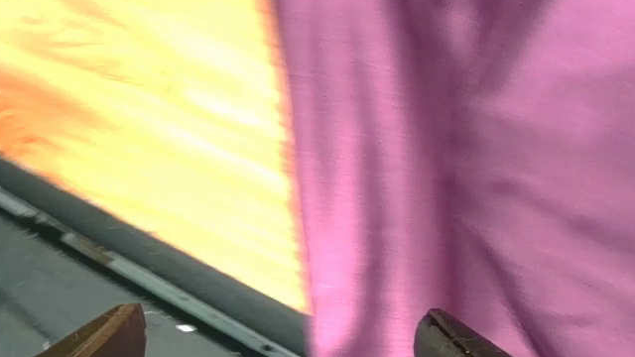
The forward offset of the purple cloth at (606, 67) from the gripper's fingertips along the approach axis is 7.2 cm.
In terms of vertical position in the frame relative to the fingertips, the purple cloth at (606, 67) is further up.
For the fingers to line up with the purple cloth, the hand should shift 9.3 cm right.
